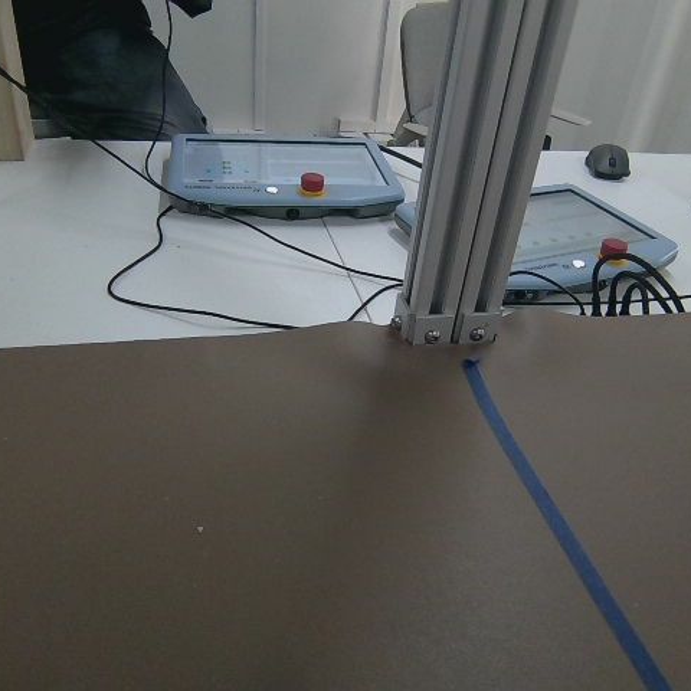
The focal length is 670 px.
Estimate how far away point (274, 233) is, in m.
0.79
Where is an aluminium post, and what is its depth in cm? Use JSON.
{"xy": [470, 174], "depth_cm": 38.1}
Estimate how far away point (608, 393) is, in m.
0.43
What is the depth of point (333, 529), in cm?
31.6
